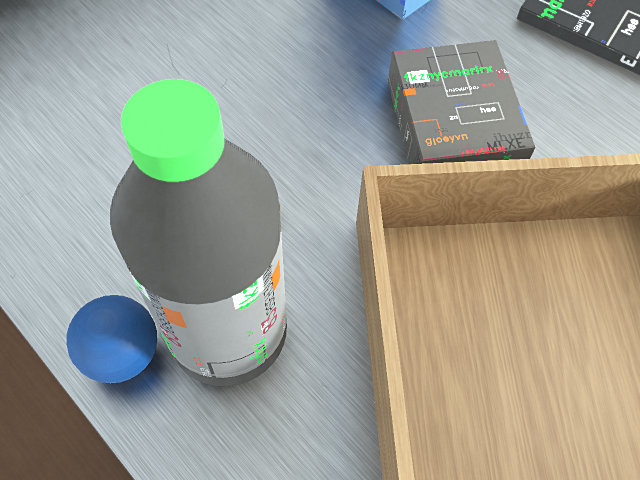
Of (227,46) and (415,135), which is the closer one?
(415,135)

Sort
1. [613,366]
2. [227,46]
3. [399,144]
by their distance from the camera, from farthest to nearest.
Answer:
[227,46], [399,144], [613,366]

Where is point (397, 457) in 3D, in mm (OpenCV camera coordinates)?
(32, 89, 290)

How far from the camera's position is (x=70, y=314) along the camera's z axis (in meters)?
0.378

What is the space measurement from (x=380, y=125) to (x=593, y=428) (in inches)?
8.28

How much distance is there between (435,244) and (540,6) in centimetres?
19.5

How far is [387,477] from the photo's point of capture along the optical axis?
32.2cm

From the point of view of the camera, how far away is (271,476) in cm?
34.1

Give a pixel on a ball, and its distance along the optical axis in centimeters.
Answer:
(111, 339), 32.9 centimeters

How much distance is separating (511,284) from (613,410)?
0.081 m

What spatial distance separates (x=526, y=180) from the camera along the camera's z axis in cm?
36.7

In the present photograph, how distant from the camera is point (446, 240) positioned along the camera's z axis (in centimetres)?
39.9

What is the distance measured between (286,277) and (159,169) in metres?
0.181

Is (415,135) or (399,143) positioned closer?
(415,135)

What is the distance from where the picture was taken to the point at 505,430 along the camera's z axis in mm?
350

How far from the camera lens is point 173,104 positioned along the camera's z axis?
0.220m

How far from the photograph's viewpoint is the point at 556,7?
0.476m

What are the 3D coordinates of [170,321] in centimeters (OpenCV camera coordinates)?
(-6.1, 3.3, 29.0)
